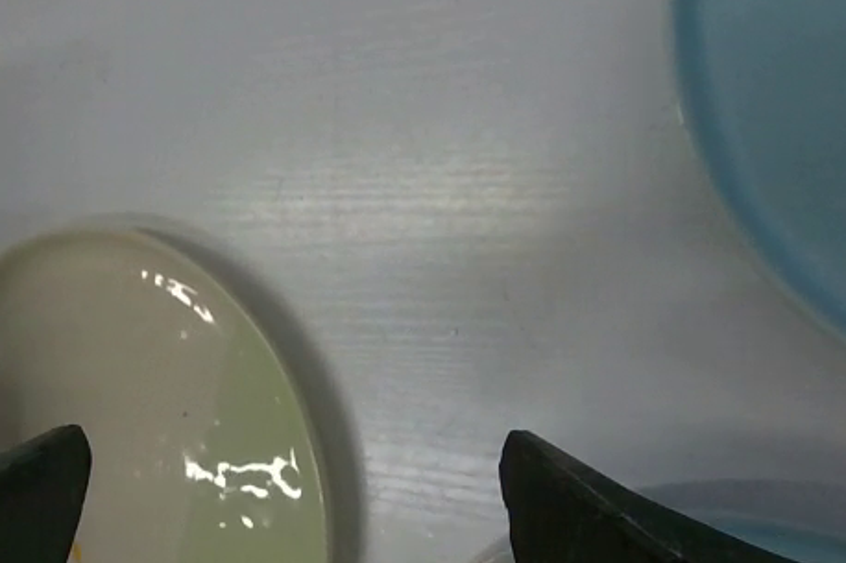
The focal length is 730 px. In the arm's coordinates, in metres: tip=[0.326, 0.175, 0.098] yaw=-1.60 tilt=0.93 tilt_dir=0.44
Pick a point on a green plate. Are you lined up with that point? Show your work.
Green plate: pixel (156, 508)
Going straight down, the gripper lands at: (440, 399)
Error right in the image: about -0.114 m
Error up in the image: about -0.050 m
Image right, in the arm's axes = (cos(yaw), sin(yaw)) = (cos(-1.60), sin(-1.60)) = (-0.029, -1.000)
Image up, in the arm's axes = (-sin(yaw), cos(yaw)) = (1.000, -0.029)
Move = error right * image right + error up * image up = -0.114 * (-0.029, -1.000) + (-0.050) * (1.000, -0.029) = (-0.047, 0.115) m
Goal = tip + move = (0.326, 0.175) + (-0.047, 0.115) = (0.279, 0.290) m
Distance to move = sqrt((-0.047)^2 + 0.115^2) = 0.124 m
Lined up (within 0.02 m)? 0.124 >= 0.02, so no
